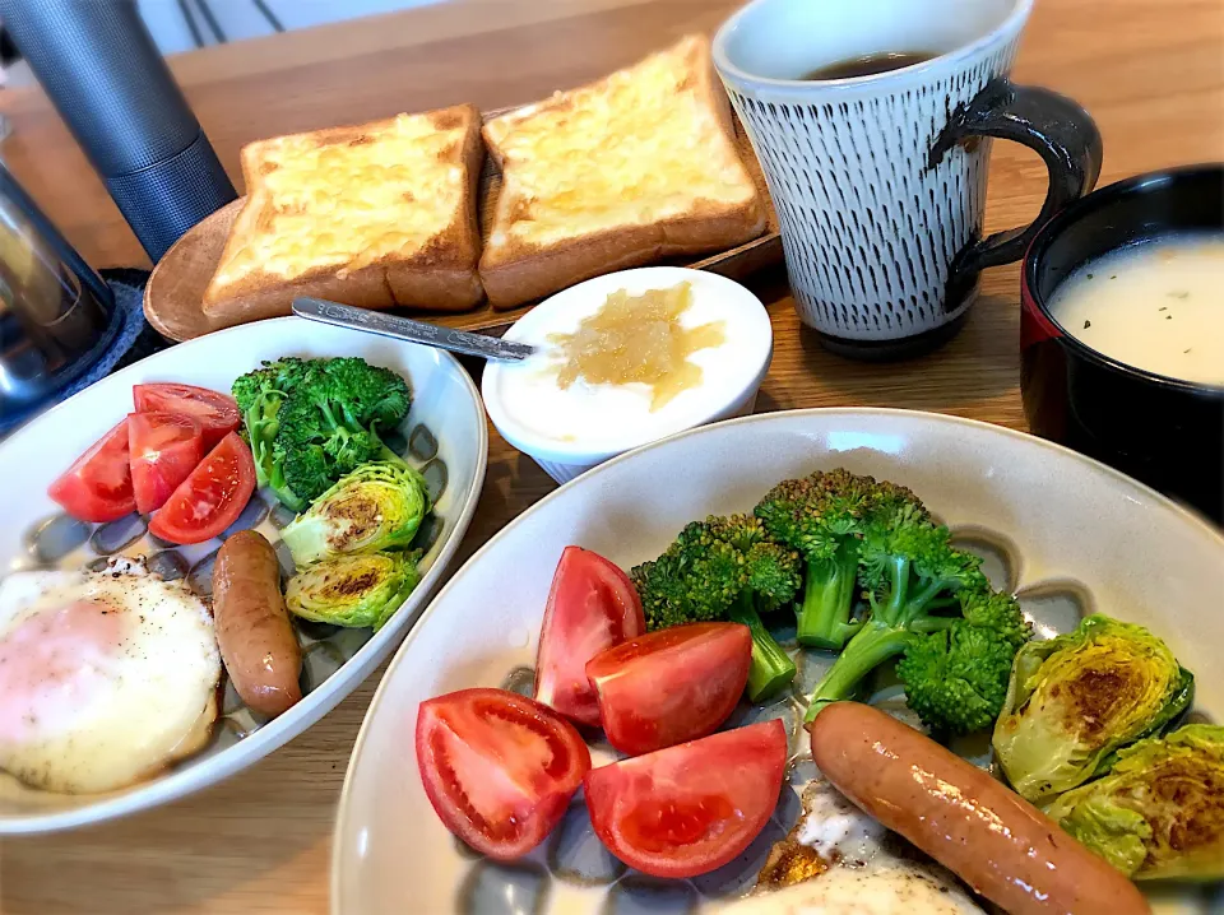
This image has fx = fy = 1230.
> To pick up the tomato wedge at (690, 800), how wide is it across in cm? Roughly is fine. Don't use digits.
Three centimetres.
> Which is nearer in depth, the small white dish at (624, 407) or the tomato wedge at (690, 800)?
The tomato wedge.
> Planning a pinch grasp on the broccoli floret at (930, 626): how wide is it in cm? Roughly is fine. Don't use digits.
Six centimetres.
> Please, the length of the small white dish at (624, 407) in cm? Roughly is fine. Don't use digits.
Nine centimetres.
